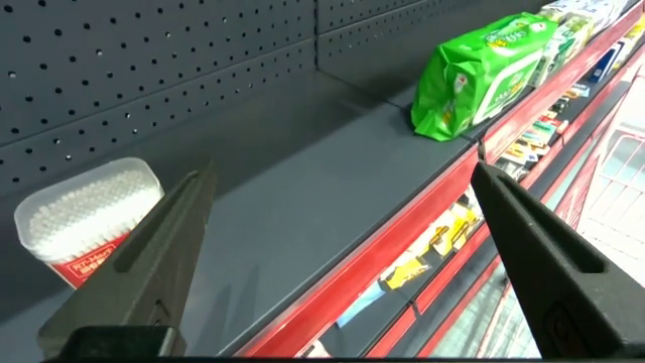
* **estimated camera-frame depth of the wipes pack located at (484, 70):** 33.9 cm
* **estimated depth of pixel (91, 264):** 23.2 cm
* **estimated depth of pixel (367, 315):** 67.6 cm
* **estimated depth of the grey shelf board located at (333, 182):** 36.7 cm
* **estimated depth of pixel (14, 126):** 33.8 cm
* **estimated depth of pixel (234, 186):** 36.4 cm
